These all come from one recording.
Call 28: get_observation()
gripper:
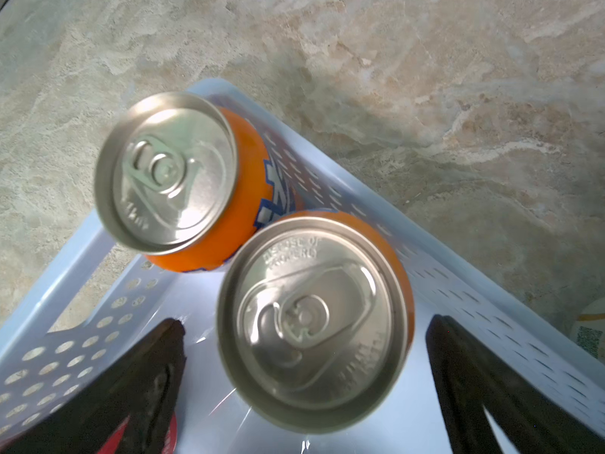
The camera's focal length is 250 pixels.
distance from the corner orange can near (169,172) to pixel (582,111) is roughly 27.2 centimeters
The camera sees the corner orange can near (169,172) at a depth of 9.5 centimeters.
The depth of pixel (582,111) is 18.2 centimeters.
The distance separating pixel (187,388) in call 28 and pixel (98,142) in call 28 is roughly 22.3 centimeters.
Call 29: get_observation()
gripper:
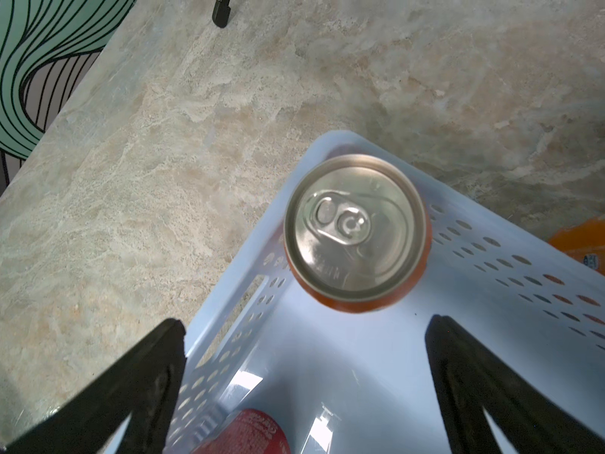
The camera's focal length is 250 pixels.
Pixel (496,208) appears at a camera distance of 19.4 centimeters.
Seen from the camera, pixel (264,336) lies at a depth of 20.4 centimeters.
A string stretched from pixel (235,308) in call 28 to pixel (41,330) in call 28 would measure 13.9 centimeters.
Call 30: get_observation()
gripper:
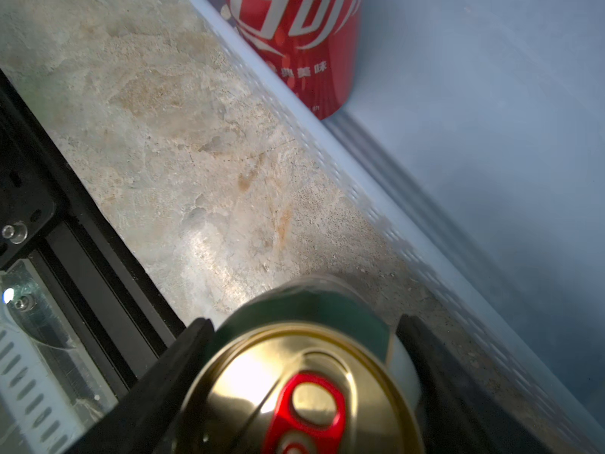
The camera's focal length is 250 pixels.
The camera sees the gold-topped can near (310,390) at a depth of 6.1 centimeters.
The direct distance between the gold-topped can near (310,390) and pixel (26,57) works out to 34.4 centimeters.
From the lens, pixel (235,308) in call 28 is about 8.1 centimeters away.
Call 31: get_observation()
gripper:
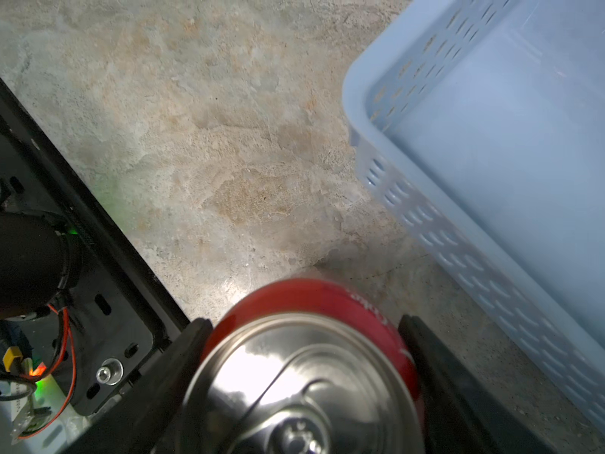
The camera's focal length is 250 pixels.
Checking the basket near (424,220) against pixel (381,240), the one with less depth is the basket near (424,220).
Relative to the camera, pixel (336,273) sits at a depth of 16.9 centimeters.
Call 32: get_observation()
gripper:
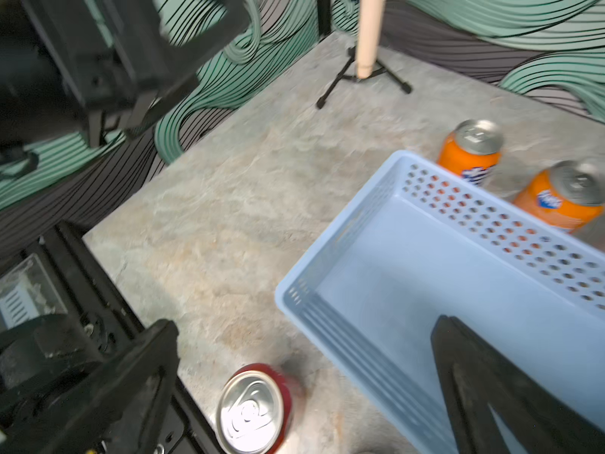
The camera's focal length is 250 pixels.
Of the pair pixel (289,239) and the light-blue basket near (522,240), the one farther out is pixel (289,239).
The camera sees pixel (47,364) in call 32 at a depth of 21.7 centimeters.
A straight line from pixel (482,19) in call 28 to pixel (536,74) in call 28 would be 6.1 centimeters long.
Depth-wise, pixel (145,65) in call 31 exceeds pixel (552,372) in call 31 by 6.7 centimeters.
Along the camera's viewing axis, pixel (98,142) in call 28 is 24.2 centimeters out.
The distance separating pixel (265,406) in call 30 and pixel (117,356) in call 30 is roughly 17.6 centimeters.
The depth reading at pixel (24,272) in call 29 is 28.1 centimeters.
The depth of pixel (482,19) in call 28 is 20.9 centimeters.
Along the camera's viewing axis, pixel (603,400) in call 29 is 15.1 centimeters out.
